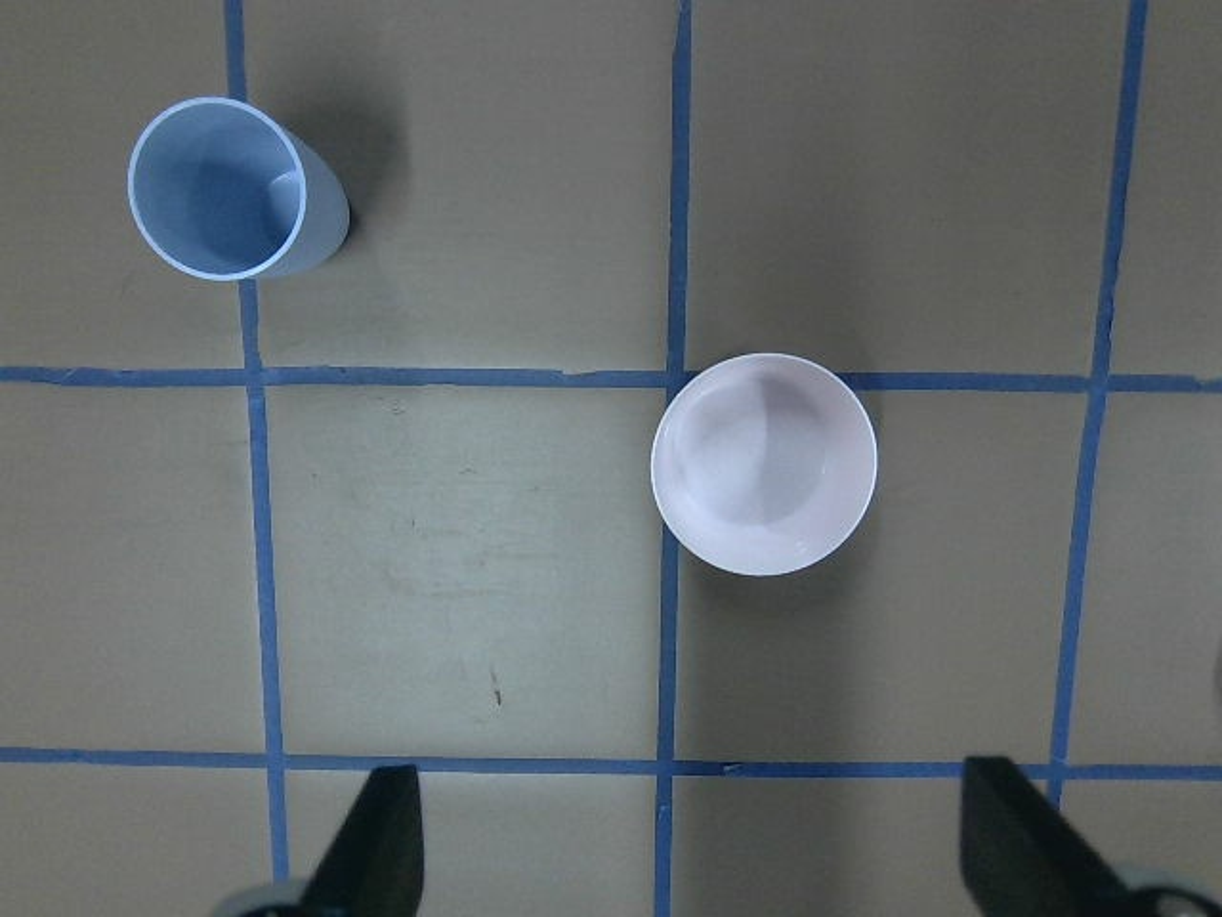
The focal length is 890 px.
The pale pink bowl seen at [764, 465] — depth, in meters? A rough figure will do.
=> 0.50 meters
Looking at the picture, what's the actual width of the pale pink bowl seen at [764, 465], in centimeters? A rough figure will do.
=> 12 centimeters
